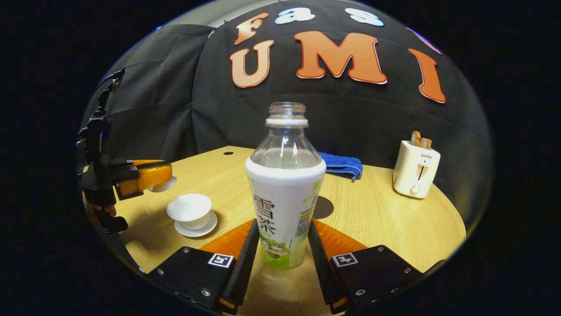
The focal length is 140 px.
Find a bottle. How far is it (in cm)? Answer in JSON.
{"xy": [285, 163], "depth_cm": 8.1}
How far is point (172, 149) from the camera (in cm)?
72.4
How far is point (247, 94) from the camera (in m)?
0.609
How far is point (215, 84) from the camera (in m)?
0.674
